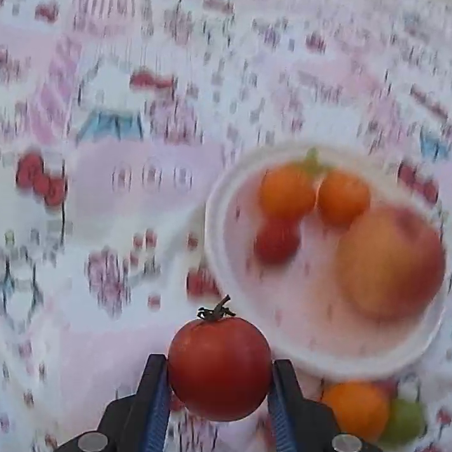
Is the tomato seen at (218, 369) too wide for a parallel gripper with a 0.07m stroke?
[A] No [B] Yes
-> [A]
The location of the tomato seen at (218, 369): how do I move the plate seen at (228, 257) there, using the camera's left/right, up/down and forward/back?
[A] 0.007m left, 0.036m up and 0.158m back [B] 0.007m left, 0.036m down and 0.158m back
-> [B]
